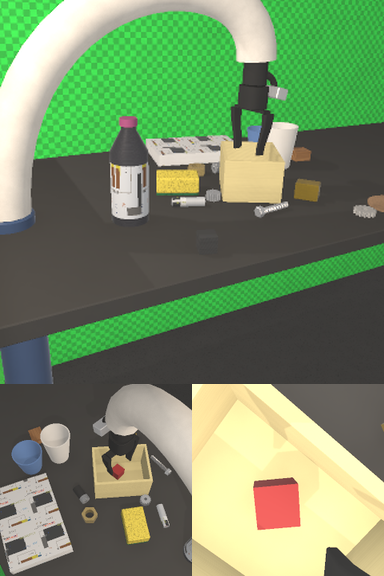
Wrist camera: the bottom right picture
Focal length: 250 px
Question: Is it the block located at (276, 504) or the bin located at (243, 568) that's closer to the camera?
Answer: The block

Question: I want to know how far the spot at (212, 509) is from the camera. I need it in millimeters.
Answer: 188 mm

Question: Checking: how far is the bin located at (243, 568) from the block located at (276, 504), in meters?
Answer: 0.073 m

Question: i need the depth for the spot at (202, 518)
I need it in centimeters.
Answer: 18.8 cm

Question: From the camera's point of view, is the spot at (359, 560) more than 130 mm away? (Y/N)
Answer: Y

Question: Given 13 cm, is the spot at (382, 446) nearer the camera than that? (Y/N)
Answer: N

